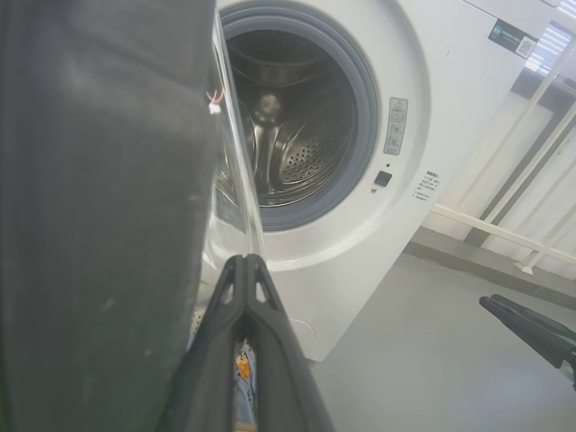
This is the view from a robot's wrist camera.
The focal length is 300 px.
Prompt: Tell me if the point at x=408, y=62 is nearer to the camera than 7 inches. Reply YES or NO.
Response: NO

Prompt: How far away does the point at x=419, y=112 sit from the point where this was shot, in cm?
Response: Close to 44.4 centimeters.

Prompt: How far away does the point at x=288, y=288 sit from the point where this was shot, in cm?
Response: That's 57.9 centimeters.

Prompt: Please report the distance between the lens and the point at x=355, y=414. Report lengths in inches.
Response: The camera is 25.5 inches from the point at x=355, y=414.

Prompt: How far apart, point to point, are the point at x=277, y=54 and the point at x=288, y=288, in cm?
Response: approx 39.5 centimeters

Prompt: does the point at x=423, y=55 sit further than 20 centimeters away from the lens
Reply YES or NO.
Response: YES

